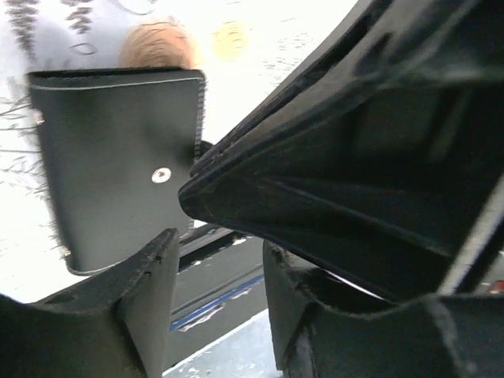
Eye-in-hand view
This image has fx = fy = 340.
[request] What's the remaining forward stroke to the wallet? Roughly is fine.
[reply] Moving straight along its axis, the tool tip reaches the level of the wallet after 4 cm.
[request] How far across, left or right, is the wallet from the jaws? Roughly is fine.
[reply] The arm's lateral step to align the jaws with the wallet is 4 cm left.
